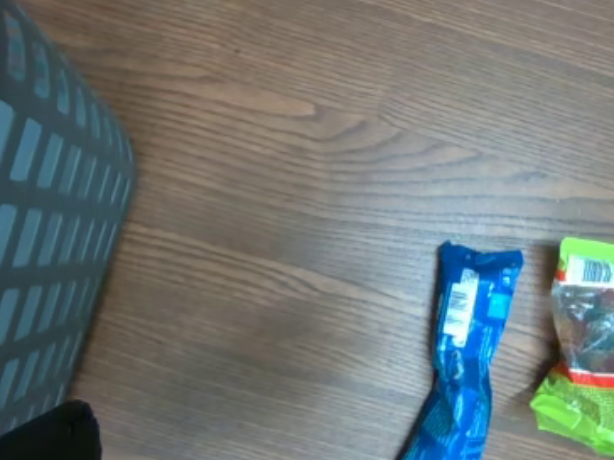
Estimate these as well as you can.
### What's the z-distance of the spot at pixel [166, 401] from the camera?
1. 13.2 cm
2. 72.9 cm
3. 41.3 cm
4. 23.4 cm
3.

### Estimate the distance from the camera to the spot at pixel [373, 122].
1. 88.7 cm
2. 41.8 cm
3. 60.9 cm
2.

### Along the viewing direction, how far away is the spot at pixel [218, 211]?
1. 42.0 cm
2. 25.0 cm
1.

### distance from the spot at pixel [373, 122] to the spot at pixel [515, 433]?
1. 51.5 cm
2. 13.3 cm
3. 101.3 cm
4. 26.1 cm
4.

